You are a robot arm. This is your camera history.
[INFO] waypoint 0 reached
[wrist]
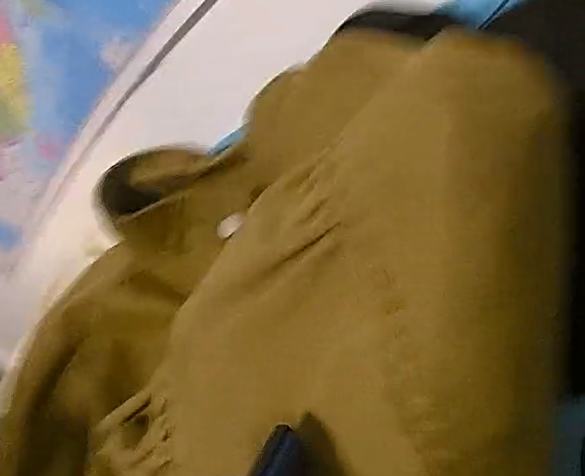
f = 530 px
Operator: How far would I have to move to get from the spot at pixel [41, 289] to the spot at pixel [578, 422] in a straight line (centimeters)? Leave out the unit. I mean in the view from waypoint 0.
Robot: 94.3
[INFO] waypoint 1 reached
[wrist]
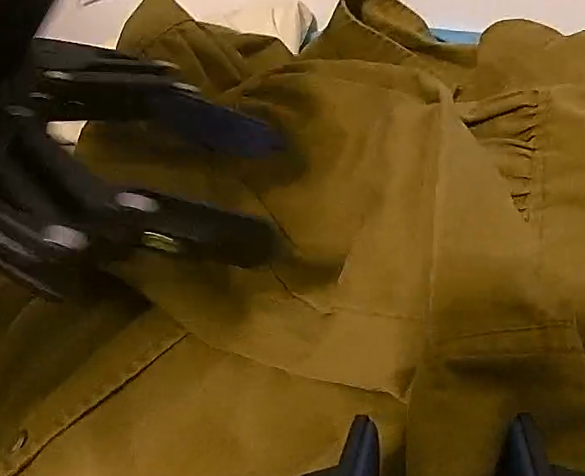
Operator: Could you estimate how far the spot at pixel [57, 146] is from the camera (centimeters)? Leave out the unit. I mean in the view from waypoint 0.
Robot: 52.0
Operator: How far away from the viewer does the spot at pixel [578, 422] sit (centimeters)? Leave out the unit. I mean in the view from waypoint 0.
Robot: 11.0
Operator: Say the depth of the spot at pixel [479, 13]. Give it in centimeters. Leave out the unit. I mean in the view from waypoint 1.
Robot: 38.9
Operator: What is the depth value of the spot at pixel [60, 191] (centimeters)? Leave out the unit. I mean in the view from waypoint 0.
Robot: 59.3
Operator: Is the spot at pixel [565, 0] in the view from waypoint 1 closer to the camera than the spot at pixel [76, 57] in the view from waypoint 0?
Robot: yes
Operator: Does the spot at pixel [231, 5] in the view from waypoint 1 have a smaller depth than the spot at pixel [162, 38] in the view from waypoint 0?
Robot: no
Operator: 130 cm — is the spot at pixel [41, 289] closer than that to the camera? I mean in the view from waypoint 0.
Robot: yes
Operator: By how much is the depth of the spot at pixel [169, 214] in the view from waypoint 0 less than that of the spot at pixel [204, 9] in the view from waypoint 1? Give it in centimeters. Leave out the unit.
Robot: 29.7
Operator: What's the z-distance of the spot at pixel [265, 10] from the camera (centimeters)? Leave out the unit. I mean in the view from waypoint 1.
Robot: 52.8
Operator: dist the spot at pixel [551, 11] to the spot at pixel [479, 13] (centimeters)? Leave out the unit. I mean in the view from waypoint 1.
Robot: 6.3
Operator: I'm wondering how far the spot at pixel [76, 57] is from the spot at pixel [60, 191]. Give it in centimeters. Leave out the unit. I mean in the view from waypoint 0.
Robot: 22.3
